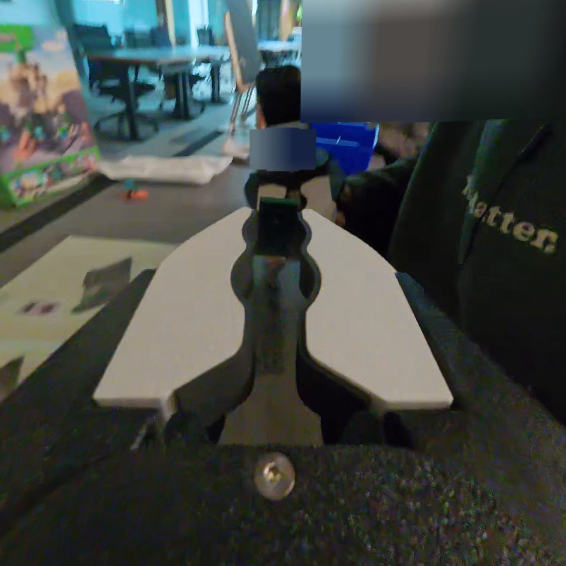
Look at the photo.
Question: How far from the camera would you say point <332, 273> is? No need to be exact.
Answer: 0.09 metres

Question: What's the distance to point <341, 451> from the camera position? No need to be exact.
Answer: 0.06 metres

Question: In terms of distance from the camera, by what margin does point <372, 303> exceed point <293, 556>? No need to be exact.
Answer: 0.04 metres

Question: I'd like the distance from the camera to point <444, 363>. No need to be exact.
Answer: 0.07 metres

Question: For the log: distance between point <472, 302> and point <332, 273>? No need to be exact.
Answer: 0.22 metres

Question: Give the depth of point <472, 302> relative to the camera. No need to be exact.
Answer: 0.27 metres

